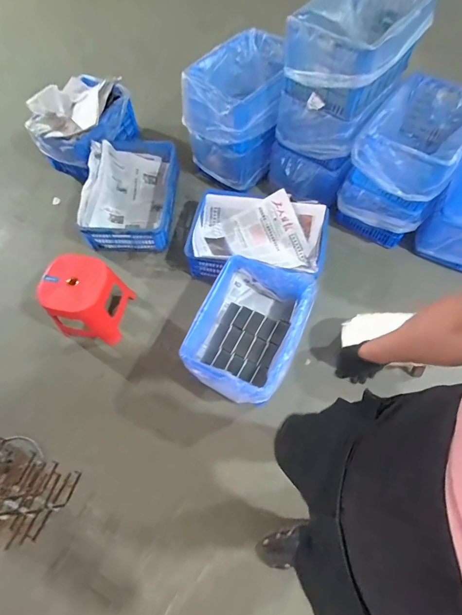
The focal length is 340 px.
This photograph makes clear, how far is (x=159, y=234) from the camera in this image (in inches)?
65.17

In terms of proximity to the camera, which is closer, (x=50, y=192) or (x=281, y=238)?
(x=281, y=238)

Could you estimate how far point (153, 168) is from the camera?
6.402ft

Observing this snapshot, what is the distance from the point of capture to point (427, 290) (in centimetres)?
155.4

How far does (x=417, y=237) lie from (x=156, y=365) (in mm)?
1288

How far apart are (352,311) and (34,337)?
1.42 m

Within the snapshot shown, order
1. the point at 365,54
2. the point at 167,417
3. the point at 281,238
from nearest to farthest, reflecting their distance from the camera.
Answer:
the point at 365,54
the point at 167,417
the point at 281,238

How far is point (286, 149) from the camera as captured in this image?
1613 millimetres

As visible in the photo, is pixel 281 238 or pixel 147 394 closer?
pixel 147 394

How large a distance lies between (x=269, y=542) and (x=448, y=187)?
1.45m

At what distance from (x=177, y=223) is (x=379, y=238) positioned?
3.294 feet

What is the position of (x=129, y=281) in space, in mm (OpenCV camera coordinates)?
(-488, -128, 1656)

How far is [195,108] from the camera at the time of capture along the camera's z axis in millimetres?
1595

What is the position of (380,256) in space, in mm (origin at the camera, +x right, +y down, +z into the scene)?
(704, -242, 1624)

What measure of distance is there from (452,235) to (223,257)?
969 mm

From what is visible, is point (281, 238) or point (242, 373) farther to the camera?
point (281, 238)

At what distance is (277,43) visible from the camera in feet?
5.20

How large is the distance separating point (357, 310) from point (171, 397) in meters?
0.93

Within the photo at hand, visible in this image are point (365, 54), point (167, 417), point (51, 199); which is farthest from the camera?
point (51, 199)

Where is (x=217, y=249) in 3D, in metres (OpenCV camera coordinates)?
(-0.063, -0.263, 1.571)

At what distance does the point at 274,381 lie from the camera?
118.3 cm

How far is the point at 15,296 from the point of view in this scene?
146.0cm

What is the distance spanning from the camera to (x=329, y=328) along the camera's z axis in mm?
1507
